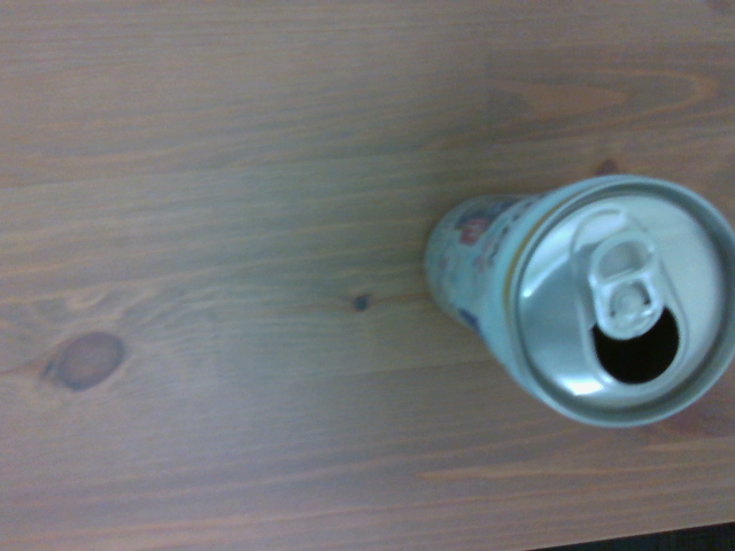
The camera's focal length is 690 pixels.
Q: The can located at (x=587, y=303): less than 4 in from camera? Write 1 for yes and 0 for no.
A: 0
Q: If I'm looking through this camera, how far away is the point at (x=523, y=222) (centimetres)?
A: 15.8 cm or so.
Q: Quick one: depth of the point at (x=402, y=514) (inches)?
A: That's 11.7 in.
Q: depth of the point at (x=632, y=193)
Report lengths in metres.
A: 0.150 m from the camera.
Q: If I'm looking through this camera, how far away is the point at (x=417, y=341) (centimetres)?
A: I'd estimate 29.3 cm.
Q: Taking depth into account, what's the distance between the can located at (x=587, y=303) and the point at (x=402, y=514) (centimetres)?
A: Straight line: 18.0 cm.
